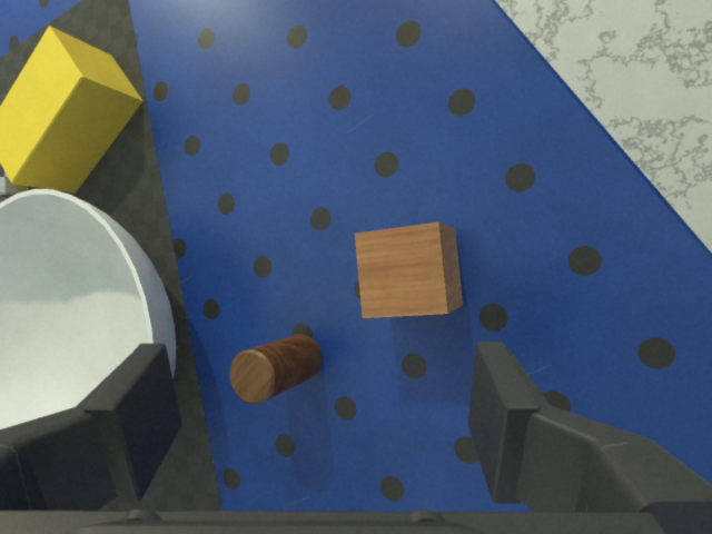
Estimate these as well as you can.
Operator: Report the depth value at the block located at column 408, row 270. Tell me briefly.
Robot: Somewhere near 193 mm.
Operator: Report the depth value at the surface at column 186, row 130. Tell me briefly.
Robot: Somewhere near 293 mm.
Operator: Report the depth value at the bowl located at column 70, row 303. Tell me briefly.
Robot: Somewhere near 333 mm.
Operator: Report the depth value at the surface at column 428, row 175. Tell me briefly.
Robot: Somewhere near 229 mm.
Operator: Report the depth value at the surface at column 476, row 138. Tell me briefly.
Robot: Somewhere near 219 mm.
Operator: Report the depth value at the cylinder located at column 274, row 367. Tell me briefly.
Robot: Somewhere near 210 mm.
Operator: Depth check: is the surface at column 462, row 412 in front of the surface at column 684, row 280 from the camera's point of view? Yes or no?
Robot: No.
